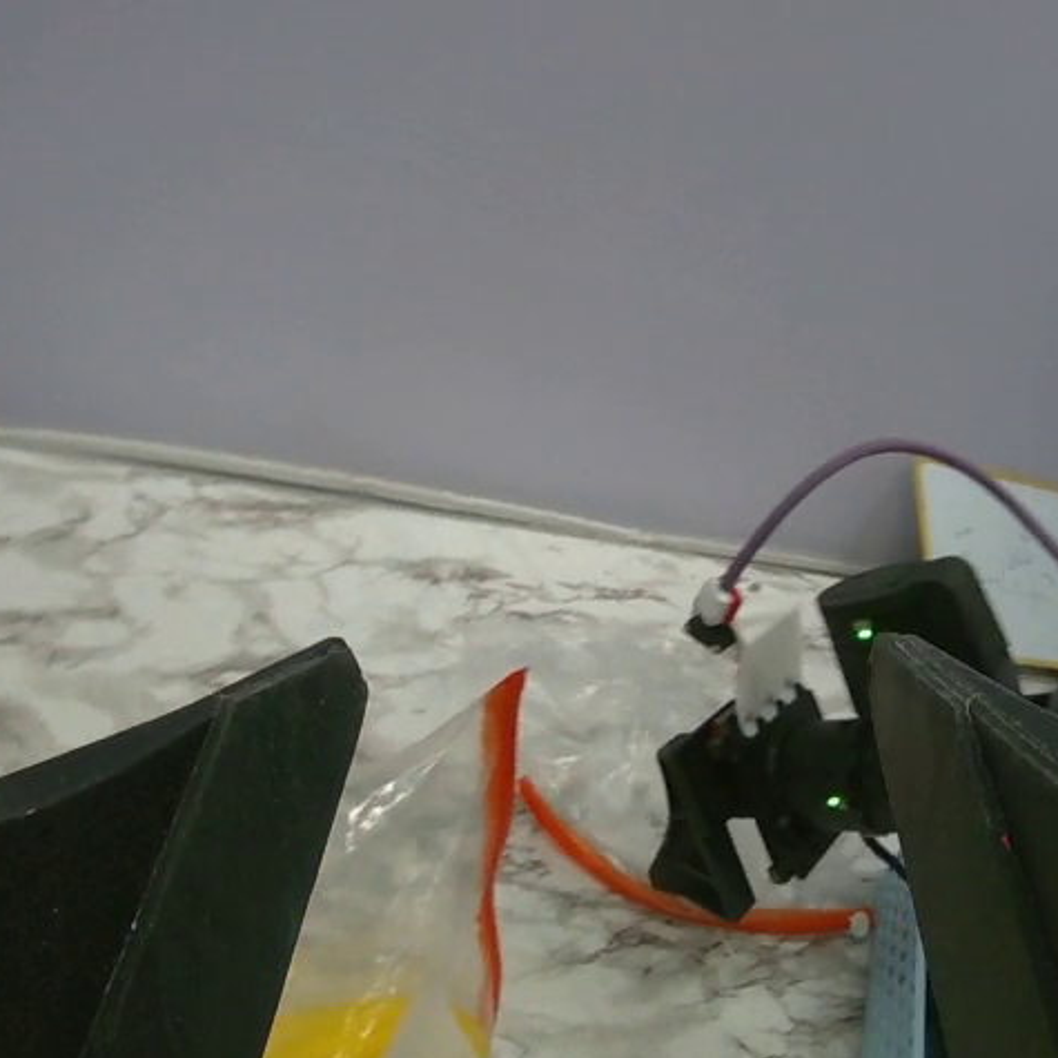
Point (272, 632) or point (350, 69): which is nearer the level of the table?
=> Of point (272, 632) and point (350, 69), point (272, 632) is lower.
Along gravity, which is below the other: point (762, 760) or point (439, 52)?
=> The one that's lower is point (762, 760).
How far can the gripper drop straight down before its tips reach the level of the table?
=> The fingertips are 34.6 cm off the table.
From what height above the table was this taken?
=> The lens's height over the table is 44.0 cm.
